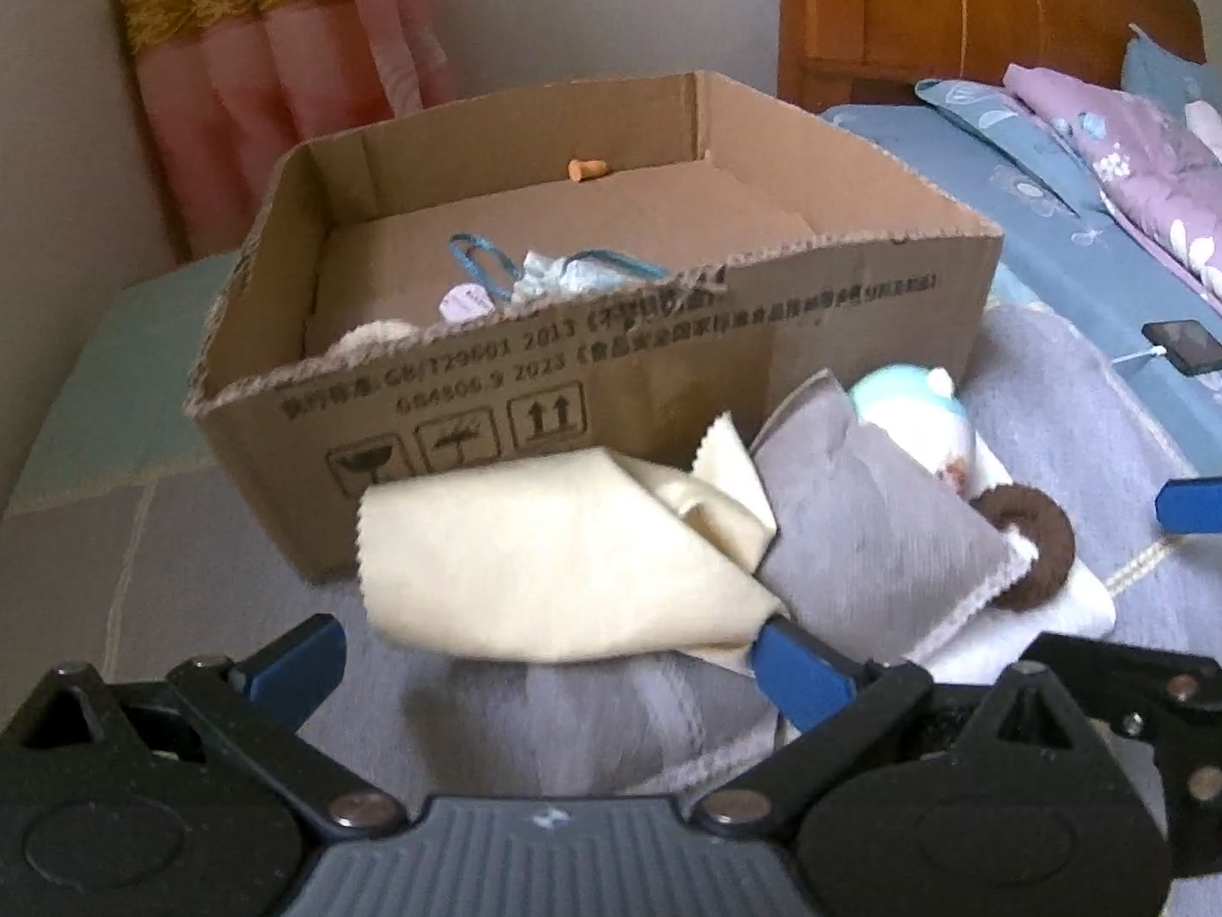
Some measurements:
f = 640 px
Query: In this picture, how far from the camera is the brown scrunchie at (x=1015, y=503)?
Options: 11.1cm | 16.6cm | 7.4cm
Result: 16.6cm
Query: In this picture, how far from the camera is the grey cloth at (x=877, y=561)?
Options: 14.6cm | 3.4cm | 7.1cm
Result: 14.6cm
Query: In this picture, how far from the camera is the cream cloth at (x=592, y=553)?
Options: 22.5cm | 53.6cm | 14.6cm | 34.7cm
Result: 14.6cm
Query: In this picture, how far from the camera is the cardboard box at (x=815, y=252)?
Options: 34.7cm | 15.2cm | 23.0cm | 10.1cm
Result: 15.2cm
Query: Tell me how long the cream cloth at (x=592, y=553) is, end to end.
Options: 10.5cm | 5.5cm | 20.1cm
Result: 10.5cm
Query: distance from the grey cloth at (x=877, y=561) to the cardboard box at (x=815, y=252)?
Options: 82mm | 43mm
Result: 82mm
